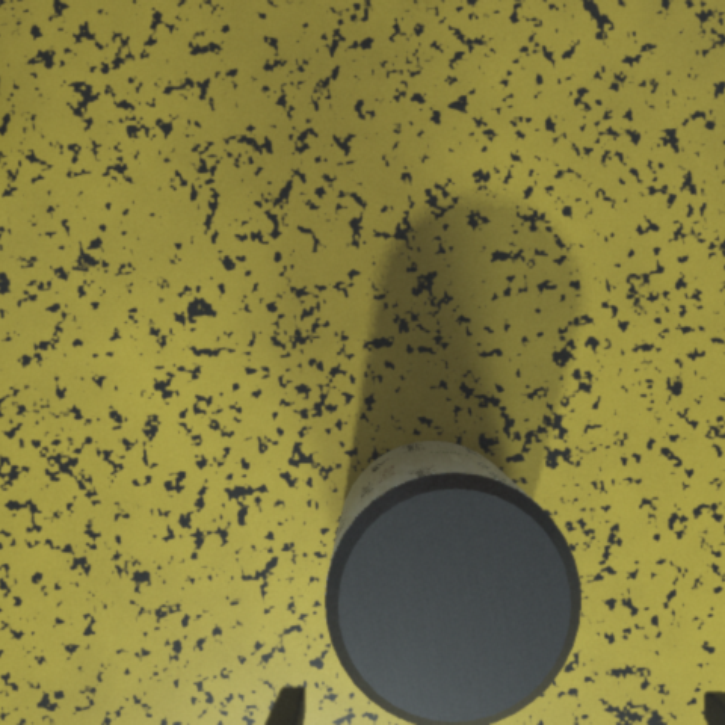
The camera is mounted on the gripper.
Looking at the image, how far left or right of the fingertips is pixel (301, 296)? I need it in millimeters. For pixel (301, 296): 53 mm left.
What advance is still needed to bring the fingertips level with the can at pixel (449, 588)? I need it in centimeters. Roughly 9.4 cm.
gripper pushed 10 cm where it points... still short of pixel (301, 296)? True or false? true
